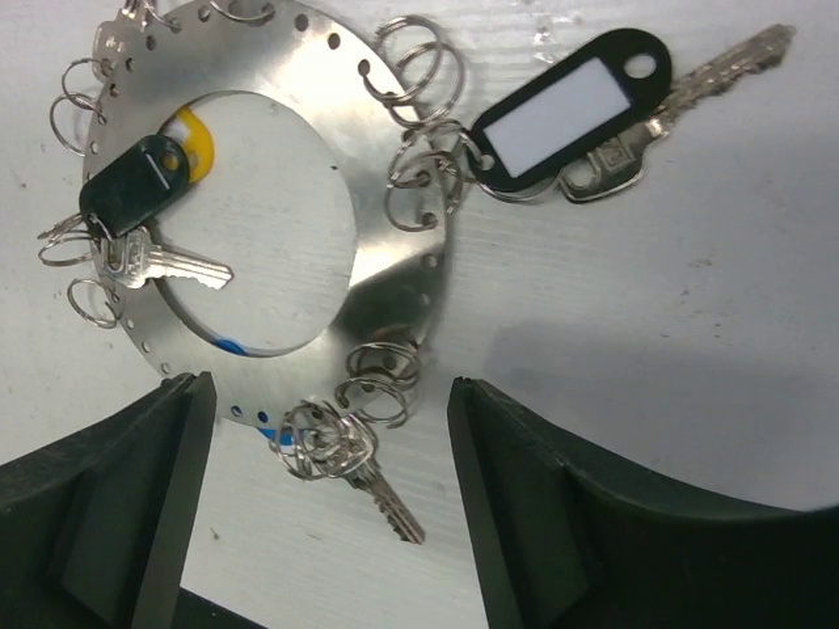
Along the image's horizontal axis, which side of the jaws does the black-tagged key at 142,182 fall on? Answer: Left.
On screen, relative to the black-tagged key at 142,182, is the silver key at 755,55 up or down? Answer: Up.
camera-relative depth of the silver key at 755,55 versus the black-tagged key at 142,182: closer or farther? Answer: Closer.
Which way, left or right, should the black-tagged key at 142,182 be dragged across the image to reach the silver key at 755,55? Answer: Right.
